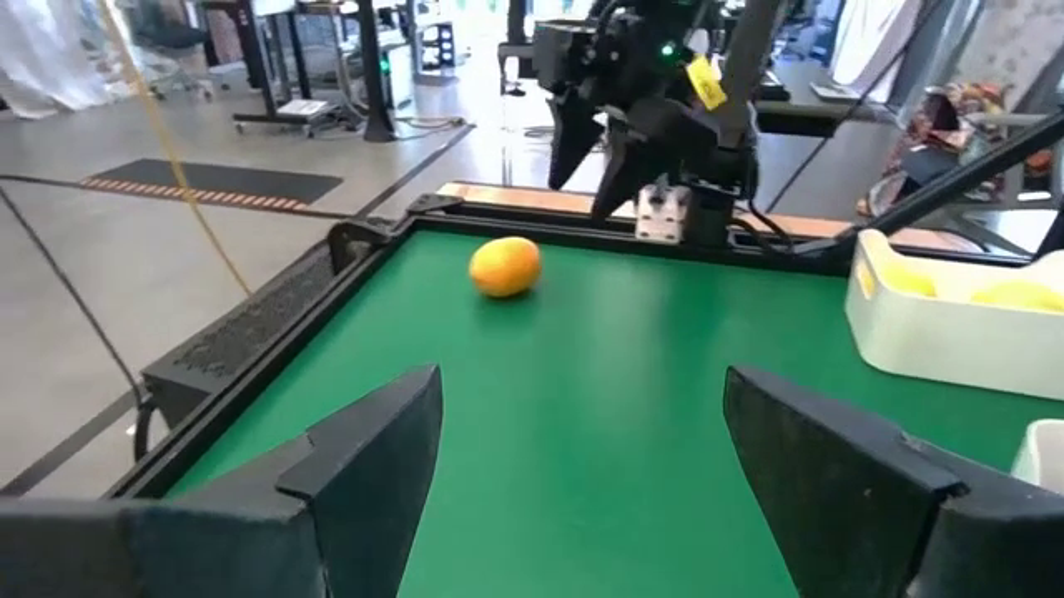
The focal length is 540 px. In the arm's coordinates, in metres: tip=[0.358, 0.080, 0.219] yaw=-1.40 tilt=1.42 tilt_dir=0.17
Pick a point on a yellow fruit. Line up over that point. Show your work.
Yellow fruit: pixel (504, 264)
Spot straight below the gripper: below the image
Error right in the image ≈ -0.045 m
Error up in the image ≈ 0.406 m
Image right, in the arm's axes = (cos(yaw), sin(yaw)) = (cos(-1.40), sin(-1.40)) = (0.170, -0.985)
Image up, in the arm's axes = (-sin(yaw), cos(yaw)) = (0.985, 0.170)
Move = error right × image right + error up × image up = -0.045 × (0.170, -0.985) + 0.406 × (0.985, 0.170) = (0.392, 0.113) m
Goal = tip + move = (0.358, 0.080) + (0.392, 0.113) = (0.750, 0.193) m
Length of the move = √(0.392² + 0.113²) = 0.408 m
Already lined up (within 0.02 m)? 0.408 ≥ 0.02, so no
